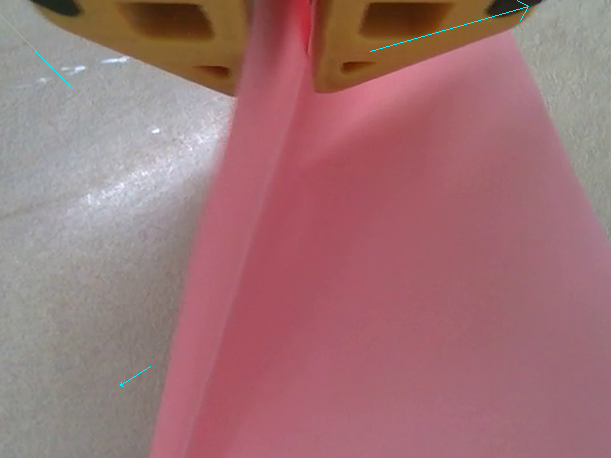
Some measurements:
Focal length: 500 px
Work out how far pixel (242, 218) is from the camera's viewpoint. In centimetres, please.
roughly 10.9 centimetres
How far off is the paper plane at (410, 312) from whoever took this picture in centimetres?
roughly 10.3 centimetres
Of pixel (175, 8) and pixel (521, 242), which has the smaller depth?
pixel (175, 8)
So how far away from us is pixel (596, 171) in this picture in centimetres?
roughly 12.1 centimetres
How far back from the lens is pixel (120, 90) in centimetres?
roughly 12.0 centimetres
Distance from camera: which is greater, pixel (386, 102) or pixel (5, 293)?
pixel (386, 102)
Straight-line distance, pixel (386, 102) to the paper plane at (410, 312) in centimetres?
roughly 5.1 centimetres
